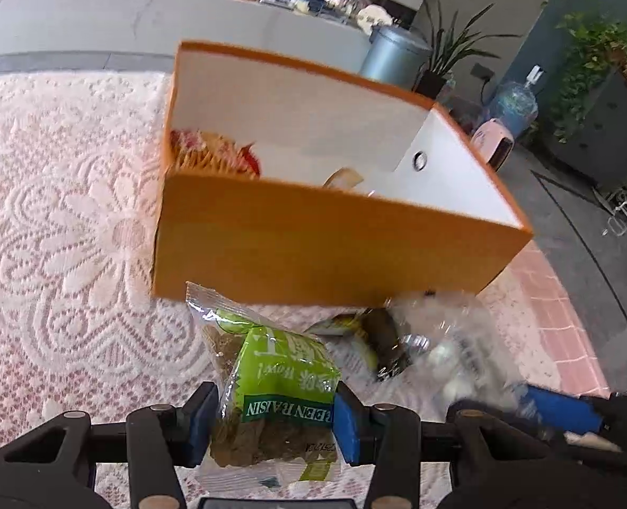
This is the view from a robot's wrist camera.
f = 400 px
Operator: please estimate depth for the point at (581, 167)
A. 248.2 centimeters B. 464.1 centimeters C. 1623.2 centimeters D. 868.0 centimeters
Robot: A
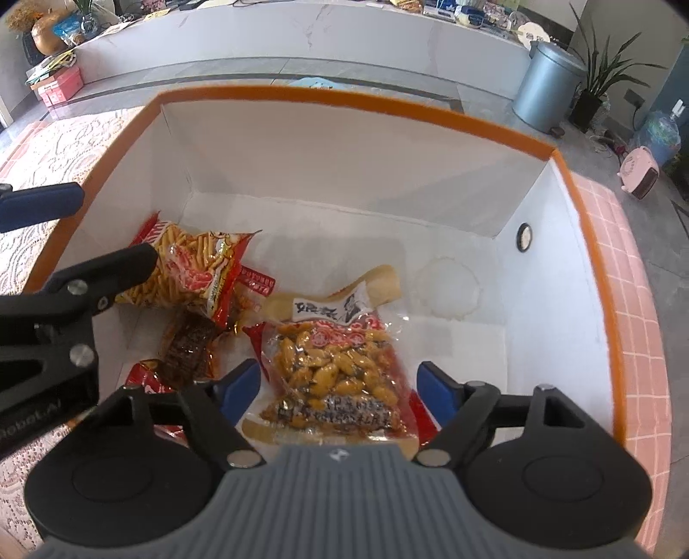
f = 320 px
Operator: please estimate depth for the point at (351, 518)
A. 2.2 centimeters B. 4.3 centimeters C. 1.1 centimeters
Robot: B
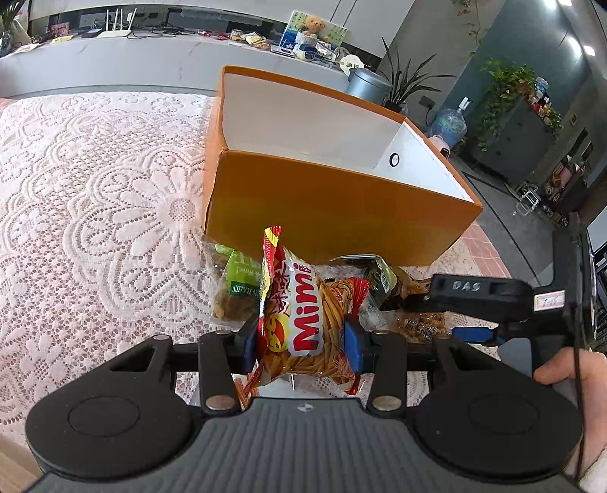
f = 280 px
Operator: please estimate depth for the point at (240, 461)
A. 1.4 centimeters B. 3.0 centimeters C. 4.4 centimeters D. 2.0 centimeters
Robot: C
